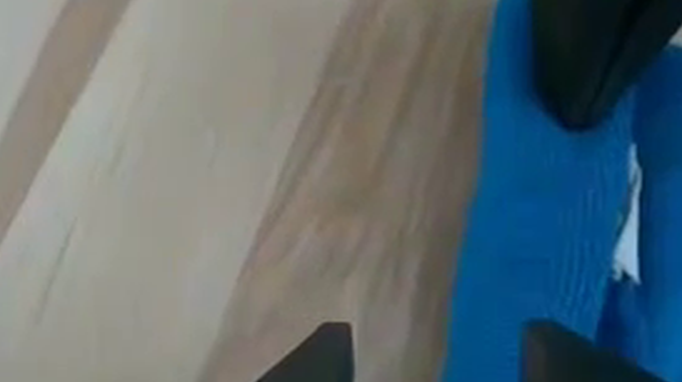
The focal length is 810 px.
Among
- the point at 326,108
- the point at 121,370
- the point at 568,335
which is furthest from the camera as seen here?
the point at 326,108

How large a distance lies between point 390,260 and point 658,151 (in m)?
0.070

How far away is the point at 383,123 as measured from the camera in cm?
17.6

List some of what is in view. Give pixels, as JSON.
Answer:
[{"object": "low roll", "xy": [520, 358]}]

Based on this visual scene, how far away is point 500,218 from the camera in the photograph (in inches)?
6.61

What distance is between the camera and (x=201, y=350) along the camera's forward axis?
0.496 ft

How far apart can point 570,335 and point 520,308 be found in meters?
0.060

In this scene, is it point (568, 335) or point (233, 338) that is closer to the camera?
point (568, 335)

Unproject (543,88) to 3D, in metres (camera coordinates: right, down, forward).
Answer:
(0.045, -0.023, 0.180)

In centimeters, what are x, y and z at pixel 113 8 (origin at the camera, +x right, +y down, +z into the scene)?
(-4.8, -3.9, 17.5)

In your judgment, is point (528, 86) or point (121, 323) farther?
point (528, 86)

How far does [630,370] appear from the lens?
8.6 centimetres

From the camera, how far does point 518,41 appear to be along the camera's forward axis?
184 millimetres

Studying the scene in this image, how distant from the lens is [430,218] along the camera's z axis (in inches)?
6.69

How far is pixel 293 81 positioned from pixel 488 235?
0.173 ft

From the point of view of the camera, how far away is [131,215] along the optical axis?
0.159 m

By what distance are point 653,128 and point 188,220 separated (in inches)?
4.22

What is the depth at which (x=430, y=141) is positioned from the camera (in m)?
0.177
